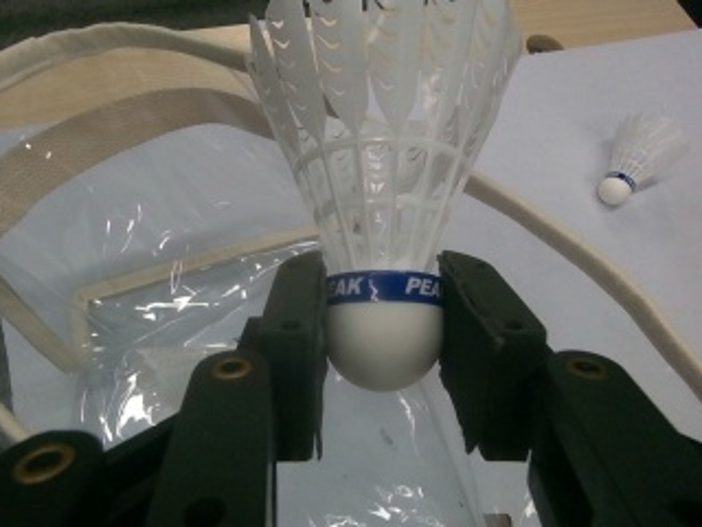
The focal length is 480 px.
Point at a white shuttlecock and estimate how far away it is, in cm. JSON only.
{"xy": [650, 143], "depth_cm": 41.5}
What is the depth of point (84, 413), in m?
0.29
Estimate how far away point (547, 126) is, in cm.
45.6
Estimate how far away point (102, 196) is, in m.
0.34
